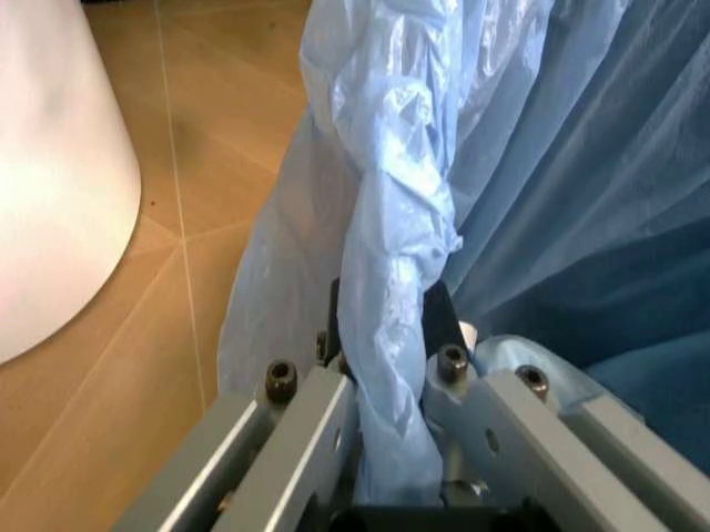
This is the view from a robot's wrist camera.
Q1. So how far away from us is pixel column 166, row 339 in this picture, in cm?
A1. 43.0 cm

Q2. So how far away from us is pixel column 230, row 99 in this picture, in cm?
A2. 59.9 cm

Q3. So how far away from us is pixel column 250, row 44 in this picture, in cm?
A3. 66.0 cm

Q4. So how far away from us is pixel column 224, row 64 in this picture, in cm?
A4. 63.2 cm

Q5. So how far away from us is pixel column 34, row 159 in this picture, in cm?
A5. 30.6 cm

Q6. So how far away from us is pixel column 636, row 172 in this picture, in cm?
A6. 18.4 cm

